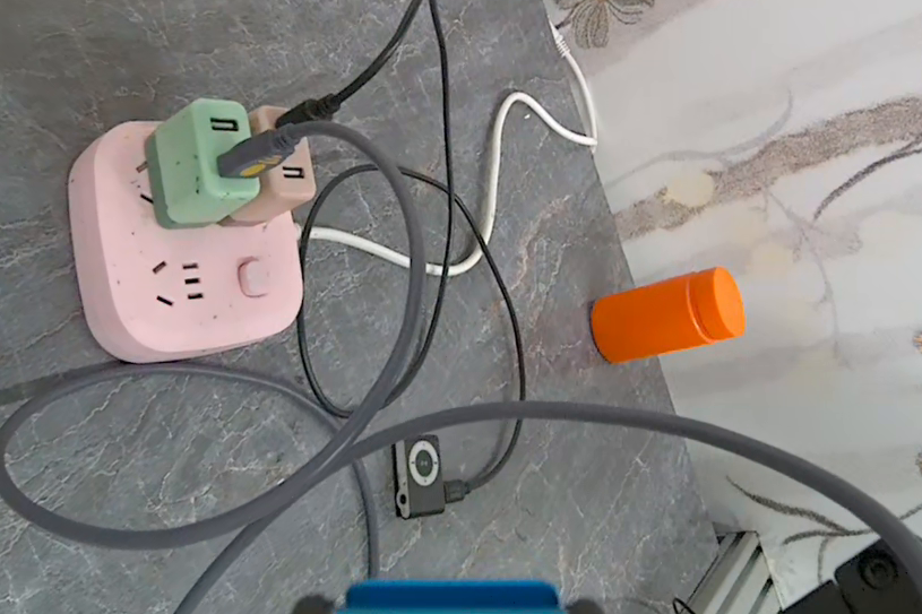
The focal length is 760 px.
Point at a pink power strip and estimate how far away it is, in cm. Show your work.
Location: (180, 291)
Edge pixels: (75, 253), (290, 219)
Size in pixels = sqrt((290 - 75)^2 + (253 - 219)^2) = 218 px
Real size: about 10.2 cm
Depth = focal length * real size / size in pixels = 760 * 10.2 / 218 = 35.6 cm
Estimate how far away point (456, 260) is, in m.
0.529
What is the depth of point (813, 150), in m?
0.690
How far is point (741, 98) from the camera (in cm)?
72.0
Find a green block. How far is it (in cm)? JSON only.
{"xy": [195, 197], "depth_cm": 30.5}
